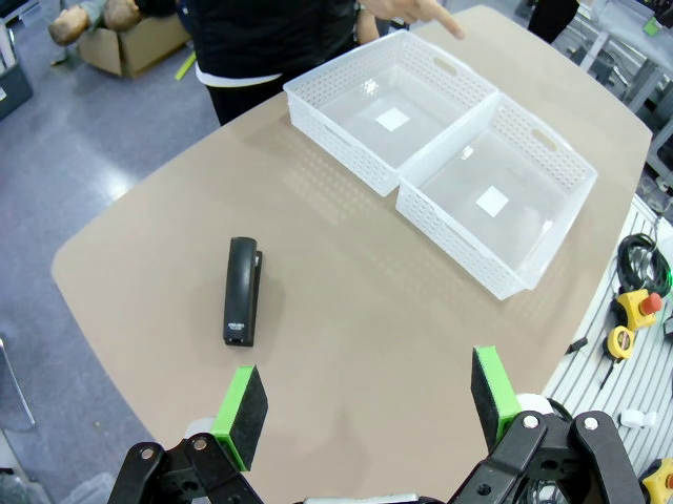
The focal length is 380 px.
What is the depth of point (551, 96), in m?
0.702
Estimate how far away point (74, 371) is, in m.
1.187
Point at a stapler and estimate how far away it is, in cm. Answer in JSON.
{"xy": [243, 291], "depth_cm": 39.8}
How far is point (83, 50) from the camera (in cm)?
179.1
